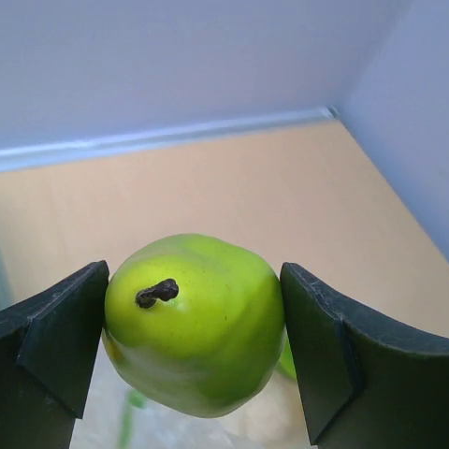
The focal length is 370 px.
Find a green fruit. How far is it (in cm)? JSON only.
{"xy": [193, 337], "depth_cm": 11.0}
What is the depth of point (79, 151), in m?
0.584
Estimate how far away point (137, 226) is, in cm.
53.2
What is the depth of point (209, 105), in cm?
63.8
